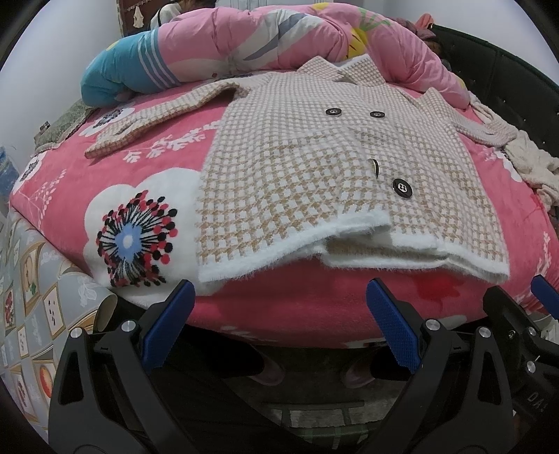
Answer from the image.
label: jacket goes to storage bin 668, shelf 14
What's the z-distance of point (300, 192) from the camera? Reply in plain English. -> I'd say 19.7 centimetres.
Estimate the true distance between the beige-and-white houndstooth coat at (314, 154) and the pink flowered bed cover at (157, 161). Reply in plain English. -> approx 22.9 centimetres
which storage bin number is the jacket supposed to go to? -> bin 668
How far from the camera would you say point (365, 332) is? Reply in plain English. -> Somewhere near 20.1 centimetres.
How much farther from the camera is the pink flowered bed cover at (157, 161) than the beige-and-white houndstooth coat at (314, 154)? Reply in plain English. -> Roughly 5.4 centimetres.
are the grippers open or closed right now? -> both grippers are open.
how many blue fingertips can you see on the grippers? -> there are four blue fingertips.
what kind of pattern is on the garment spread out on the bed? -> it has a beige and white houndstooth check pattern.
